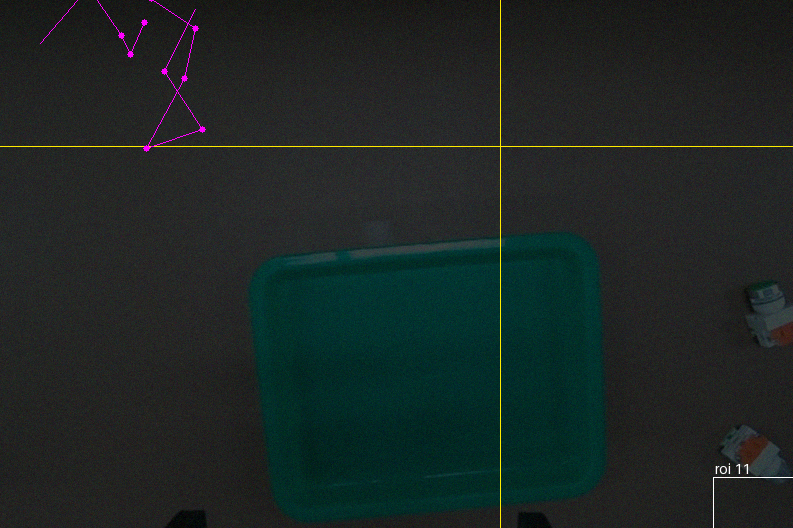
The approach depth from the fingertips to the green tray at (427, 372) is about 36.7 cm.
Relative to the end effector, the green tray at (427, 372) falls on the right.
